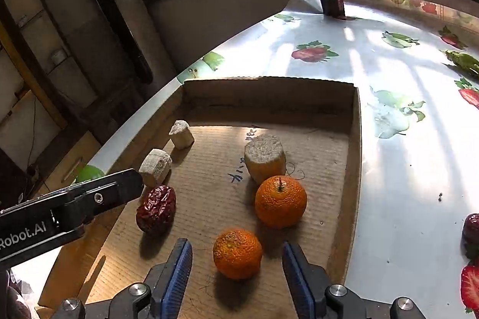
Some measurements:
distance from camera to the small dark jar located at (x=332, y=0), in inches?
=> 15.0 inches
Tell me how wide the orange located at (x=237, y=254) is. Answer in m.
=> 0.030 meters
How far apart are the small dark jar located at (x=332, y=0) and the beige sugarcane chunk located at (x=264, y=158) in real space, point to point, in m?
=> 0.492 meters
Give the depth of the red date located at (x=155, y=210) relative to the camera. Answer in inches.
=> 6.8 inches
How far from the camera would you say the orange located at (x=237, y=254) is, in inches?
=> 5.2 inches
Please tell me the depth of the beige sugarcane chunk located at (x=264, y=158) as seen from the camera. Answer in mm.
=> 164 millimeters
